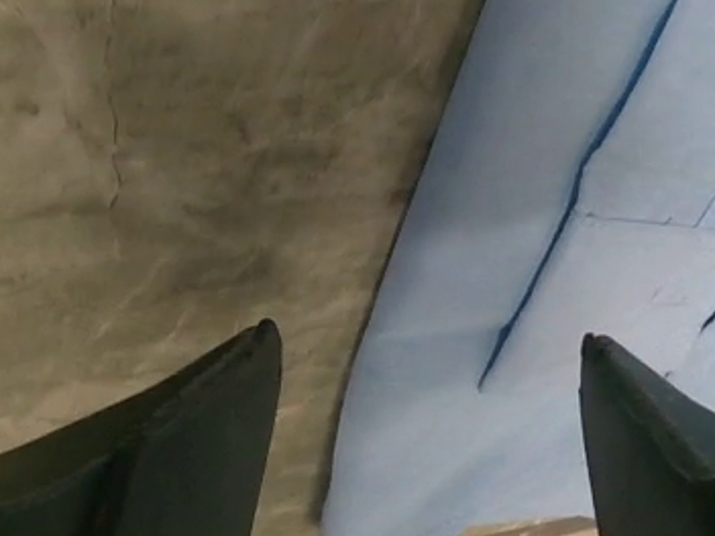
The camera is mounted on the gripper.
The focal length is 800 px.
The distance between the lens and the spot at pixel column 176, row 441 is 0.100 m.
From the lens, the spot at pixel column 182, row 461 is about 0.103 m away.
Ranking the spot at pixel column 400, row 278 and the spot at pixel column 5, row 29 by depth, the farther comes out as the spot at pixel column 400, row 278.
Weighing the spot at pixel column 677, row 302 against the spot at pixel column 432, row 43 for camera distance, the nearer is the spot at pixel column 432, row 43.
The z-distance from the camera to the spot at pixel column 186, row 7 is 0.126 m.
